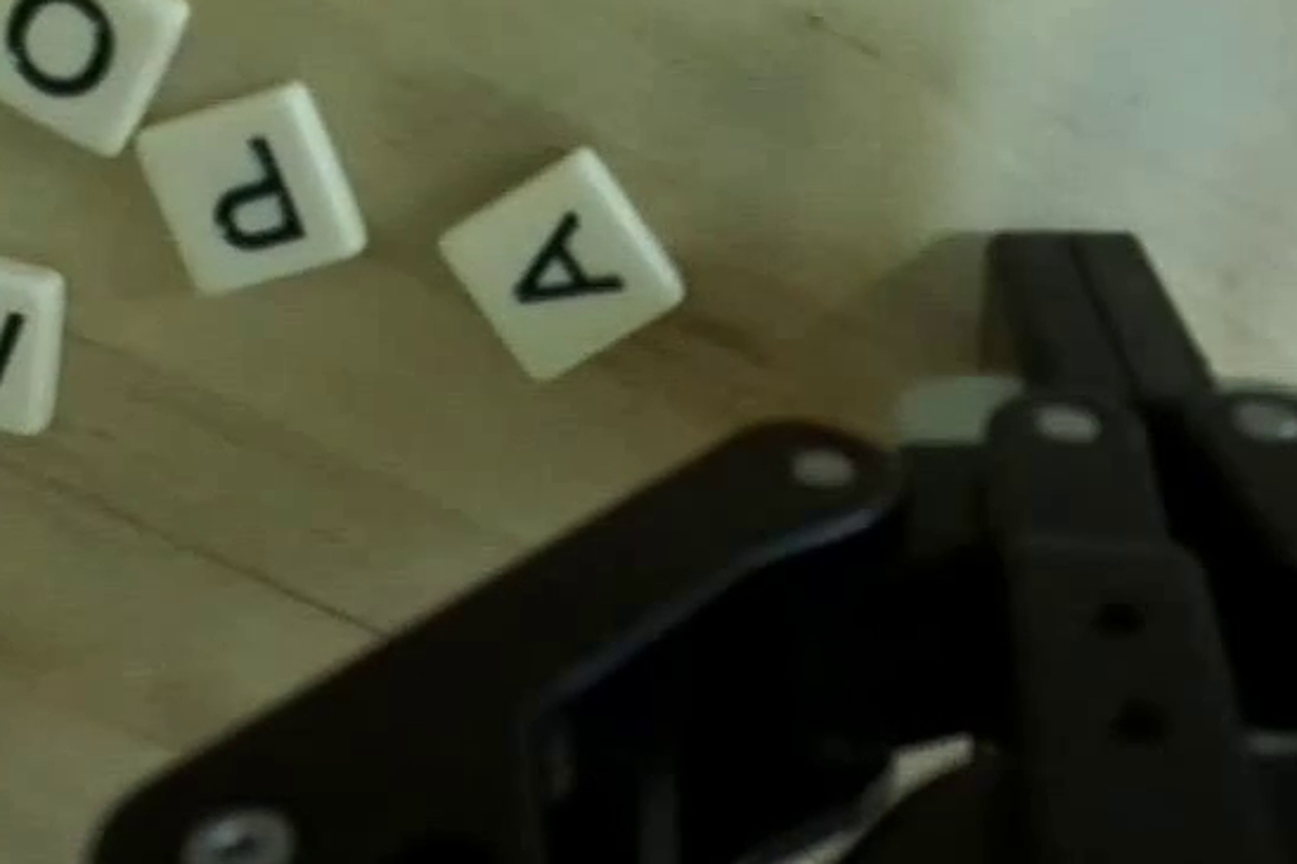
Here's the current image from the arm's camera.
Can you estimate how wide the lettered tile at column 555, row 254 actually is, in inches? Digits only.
0.8
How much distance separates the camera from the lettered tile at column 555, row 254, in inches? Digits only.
7.0
